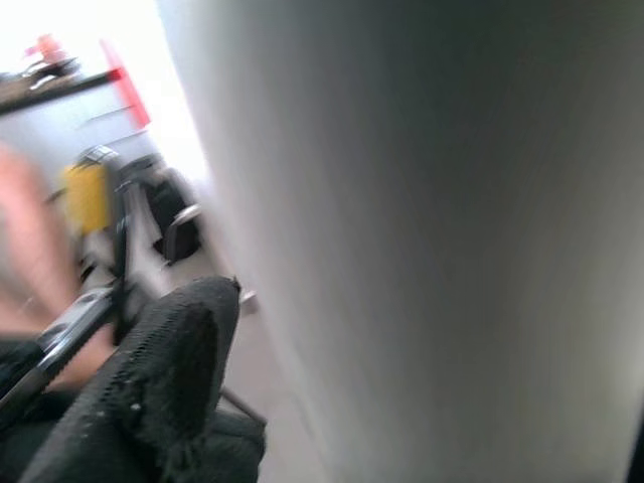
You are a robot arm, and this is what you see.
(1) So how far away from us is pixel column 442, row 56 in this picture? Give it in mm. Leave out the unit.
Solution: 86
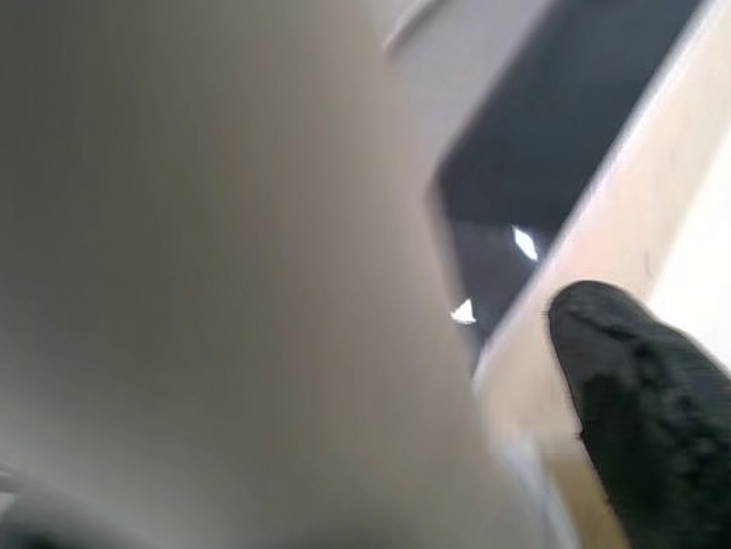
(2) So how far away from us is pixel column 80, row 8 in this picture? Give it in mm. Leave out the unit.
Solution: 81
